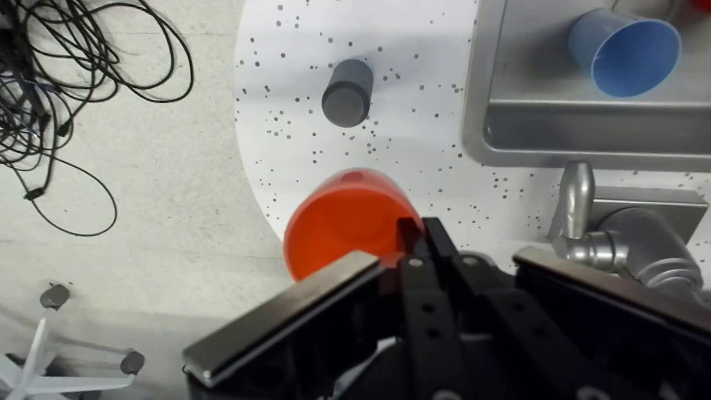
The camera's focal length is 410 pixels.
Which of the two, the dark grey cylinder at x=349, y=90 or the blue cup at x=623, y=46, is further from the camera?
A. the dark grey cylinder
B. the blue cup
B. the blue cup

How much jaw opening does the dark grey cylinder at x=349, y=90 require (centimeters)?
2.5 centimeters

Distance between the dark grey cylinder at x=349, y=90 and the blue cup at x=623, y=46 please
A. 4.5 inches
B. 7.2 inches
B. 7.2 inches

